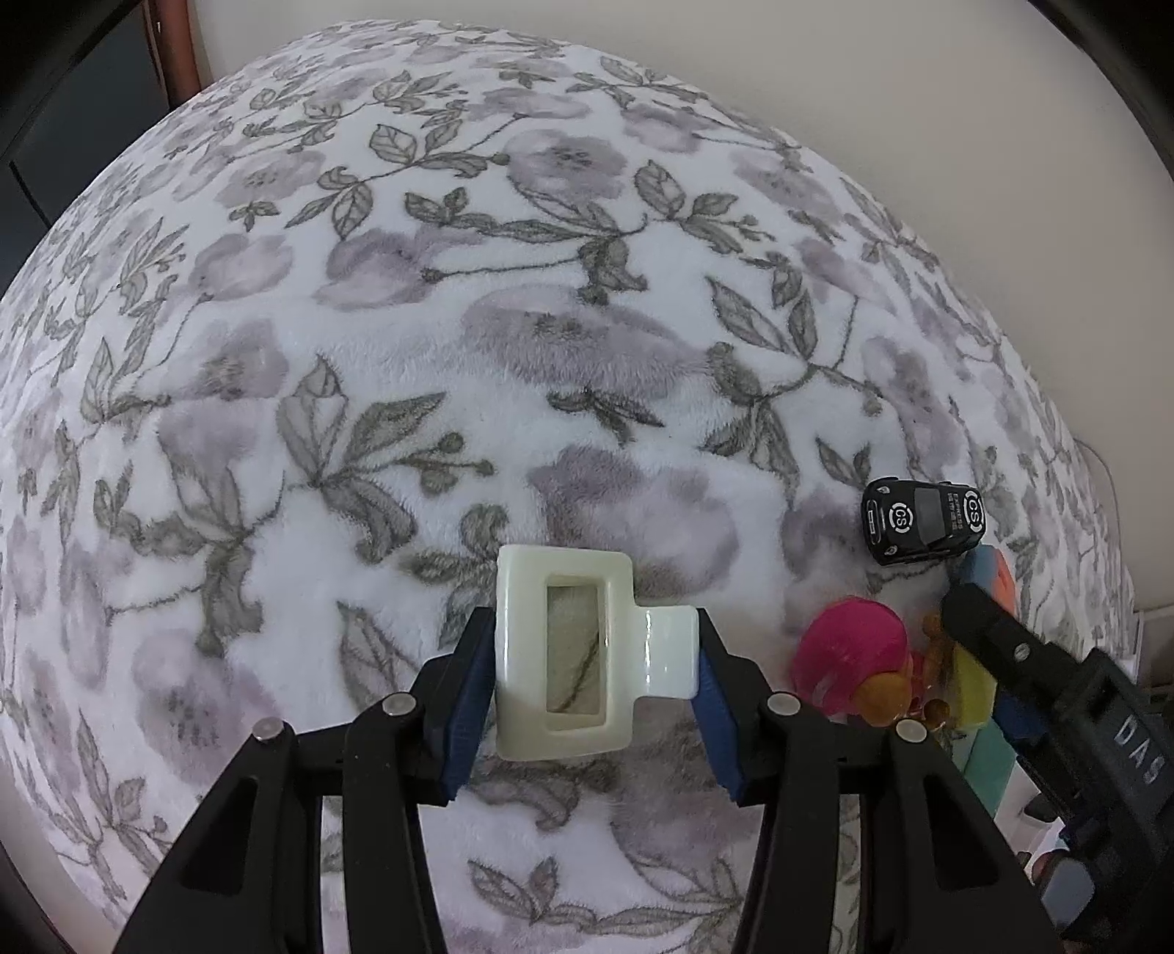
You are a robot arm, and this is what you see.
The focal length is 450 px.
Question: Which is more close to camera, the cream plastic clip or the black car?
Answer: cream plastic clip

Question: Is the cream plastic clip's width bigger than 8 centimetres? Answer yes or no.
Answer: no

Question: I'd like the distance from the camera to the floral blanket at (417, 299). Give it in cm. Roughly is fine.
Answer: 14

